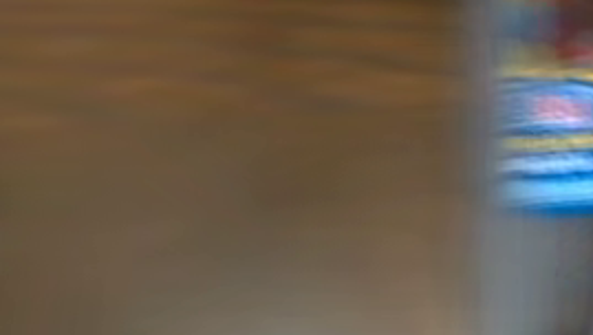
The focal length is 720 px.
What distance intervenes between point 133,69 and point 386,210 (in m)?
0.124

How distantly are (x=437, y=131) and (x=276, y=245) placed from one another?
0.085 metres

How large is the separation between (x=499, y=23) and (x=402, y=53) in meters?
0.041

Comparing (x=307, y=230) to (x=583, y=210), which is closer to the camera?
(x=583, y=210)

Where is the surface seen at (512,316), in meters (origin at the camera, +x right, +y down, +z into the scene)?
(0.094, 0.065, 0.310)

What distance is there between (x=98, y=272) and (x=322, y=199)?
4.05 inches

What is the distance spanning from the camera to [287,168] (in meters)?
0.310

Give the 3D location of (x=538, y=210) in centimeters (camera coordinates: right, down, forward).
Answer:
(9.4, 1.7, 28.1)

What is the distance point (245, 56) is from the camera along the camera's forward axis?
31.2 cm

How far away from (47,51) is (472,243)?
200 millimetres

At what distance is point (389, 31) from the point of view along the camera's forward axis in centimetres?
31.3

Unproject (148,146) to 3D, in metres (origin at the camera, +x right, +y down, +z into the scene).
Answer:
(-0.064, -0.008, 0.310)

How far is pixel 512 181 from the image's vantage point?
0.916 ft

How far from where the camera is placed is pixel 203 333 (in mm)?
308

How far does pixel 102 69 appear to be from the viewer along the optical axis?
310 millimetres

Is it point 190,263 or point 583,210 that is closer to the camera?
point 583,210

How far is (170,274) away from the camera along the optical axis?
0.308 metres

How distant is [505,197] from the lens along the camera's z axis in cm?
31.1

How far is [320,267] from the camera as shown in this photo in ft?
1.015

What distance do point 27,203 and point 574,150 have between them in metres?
0.226
